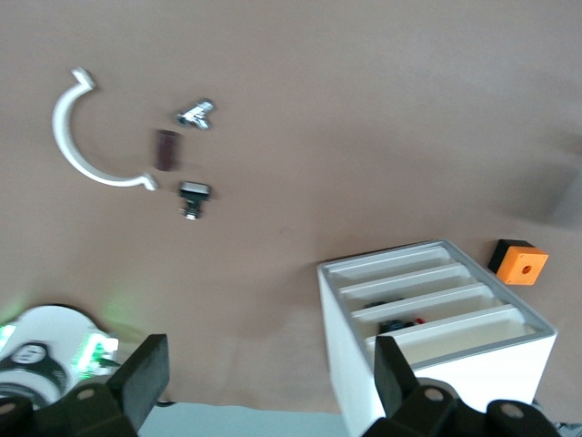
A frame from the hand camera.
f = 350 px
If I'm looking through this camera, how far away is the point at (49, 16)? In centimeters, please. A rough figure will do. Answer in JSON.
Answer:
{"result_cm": 48}
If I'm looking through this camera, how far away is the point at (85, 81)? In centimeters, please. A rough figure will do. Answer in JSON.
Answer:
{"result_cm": 50}
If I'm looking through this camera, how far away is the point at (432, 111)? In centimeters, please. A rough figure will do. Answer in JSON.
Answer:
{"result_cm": 62}
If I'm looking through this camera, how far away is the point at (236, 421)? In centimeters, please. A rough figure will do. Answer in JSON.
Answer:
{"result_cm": 91}
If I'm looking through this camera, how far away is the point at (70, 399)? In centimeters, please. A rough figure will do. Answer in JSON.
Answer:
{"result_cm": 10}
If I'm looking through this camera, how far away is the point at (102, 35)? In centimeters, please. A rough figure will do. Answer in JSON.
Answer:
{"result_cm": 50}
